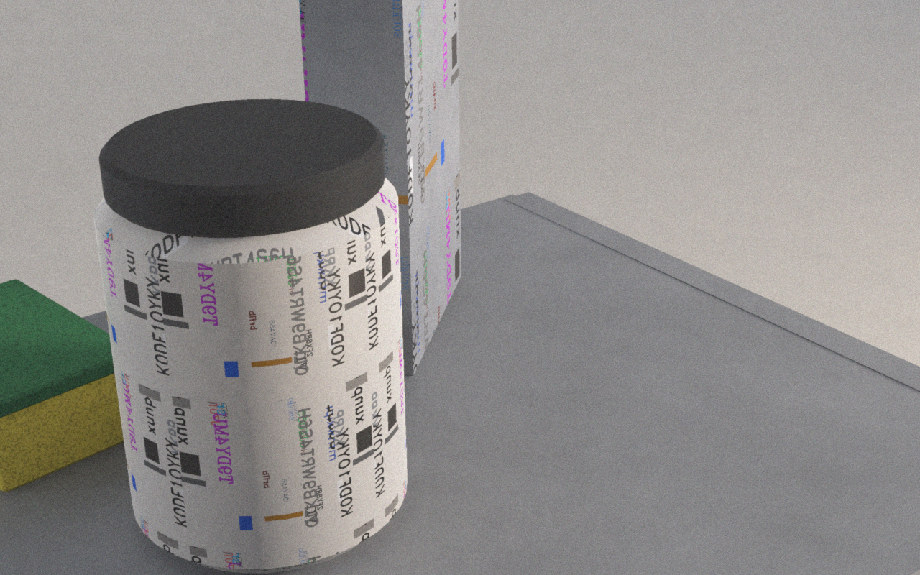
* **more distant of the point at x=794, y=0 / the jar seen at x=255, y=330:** the point at x=794, y=0
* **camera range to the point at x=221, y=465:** 39.2 cm
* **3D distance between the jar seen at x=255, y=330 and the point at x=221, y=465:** 4.5 cm
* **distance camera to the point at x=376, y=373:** 40.3 cm
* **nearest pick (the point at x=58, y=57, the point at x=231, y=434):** the point at x=231, y=434
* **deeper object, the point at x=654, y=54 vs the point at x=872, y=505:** the point at x=654, y=54
